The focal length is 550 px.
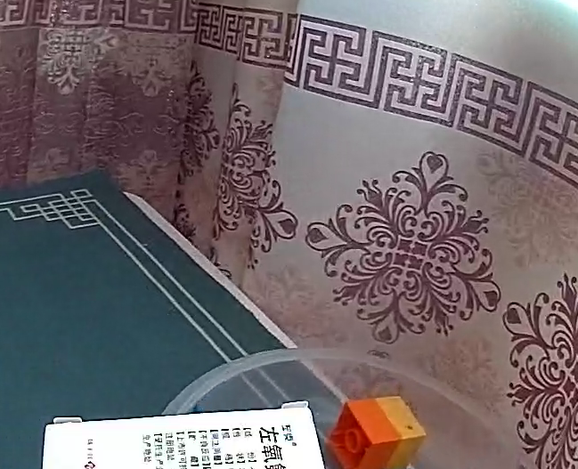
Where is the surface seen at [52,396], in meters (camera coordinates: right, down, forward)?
(-0.131, 0.086, 0.275)

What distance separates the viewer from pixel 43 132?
1.597 feet

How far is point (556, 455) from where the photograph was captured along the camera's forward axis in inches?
10.76

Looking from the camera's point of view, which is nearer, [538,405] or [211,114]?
[538,405]

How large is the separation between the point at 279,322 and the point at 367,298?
0.069 m

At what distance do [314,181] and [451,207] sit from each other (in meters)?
0.094

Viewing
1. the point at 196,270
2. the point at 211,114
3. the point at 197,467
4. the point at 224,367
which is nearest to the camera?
the point at 197,467

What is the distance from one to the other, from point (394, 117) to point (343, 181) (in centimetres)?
5.5

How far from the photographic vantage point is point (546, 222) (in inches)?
12.56

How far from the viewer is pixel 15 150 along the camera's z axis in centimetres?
48.2

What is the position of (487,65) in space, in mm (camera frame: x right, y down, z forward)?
(128, -116, 330)

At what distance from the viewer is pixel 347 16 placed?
1.052 ft

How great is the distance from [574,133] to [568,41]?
0.058m

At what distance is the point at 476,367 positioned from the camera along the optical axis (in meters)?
0.363

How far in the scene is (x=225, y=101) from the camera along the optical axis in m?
0.536

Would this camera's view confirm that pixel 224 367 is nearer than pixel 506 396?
Yes

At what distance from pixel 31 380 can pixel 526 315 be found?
30.8 centimetres

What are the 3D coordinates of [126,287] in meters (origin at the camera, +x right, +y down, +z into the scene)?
(-0.118, 0.036, 0.388)

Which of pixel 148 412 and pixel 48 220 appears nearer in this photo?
pixel 148 412

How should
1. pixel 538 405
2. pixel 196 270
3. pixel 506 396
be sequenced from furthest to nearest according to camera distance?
1. pixel 196 270
2. pixel 506 396
3. pixel 538 405

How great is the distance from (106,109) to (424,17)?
1.059 ft

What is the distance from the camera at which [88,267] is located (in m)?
0.399

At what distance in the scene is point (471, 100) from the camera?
34.1 centimetres
